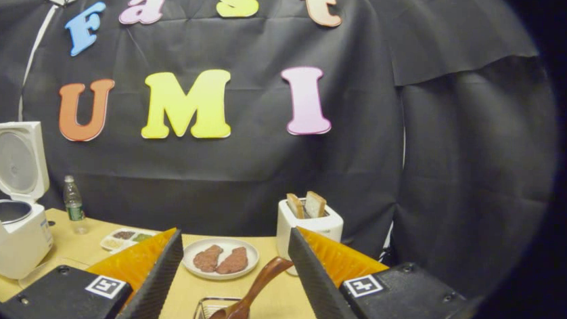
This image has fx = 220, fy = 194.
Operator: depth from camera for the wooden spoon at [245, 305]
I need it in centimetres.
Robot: 23.3
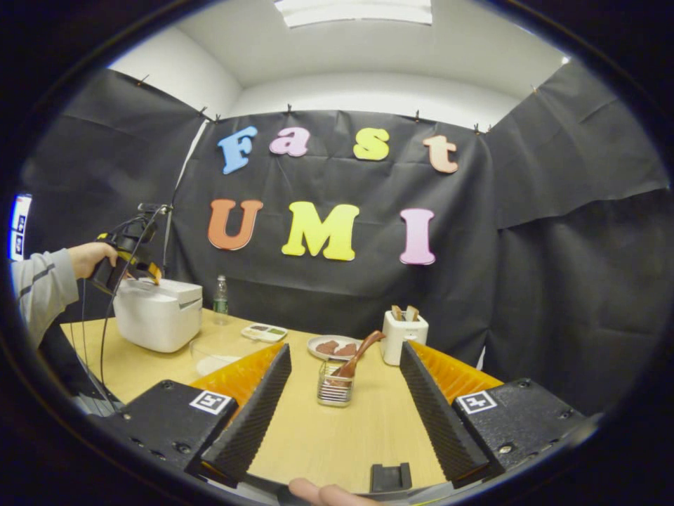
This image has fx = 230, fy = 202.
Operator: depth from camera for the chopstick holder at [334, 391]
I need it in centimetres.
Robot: 37.0
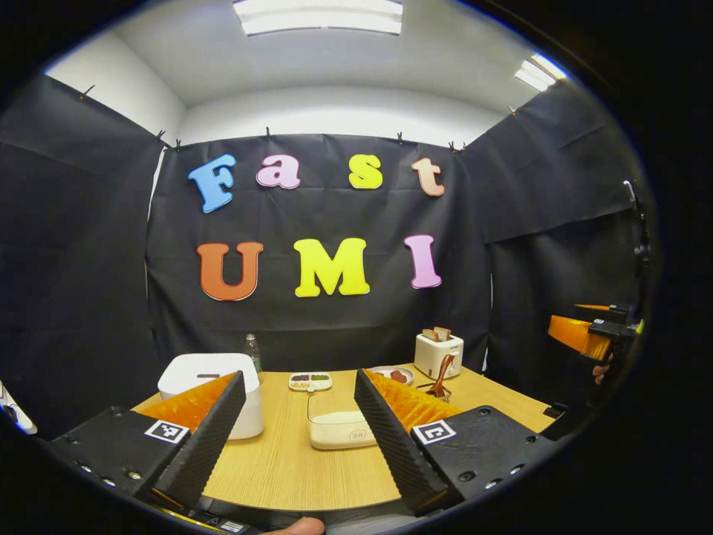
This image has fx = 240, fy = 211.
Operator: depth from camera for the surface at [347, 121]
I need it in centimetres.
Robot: 121.8
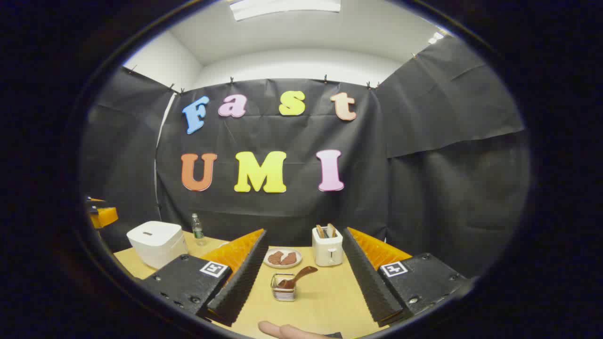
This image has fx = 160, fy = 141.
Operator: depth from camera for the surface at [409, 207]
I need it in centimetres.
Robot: 71.1
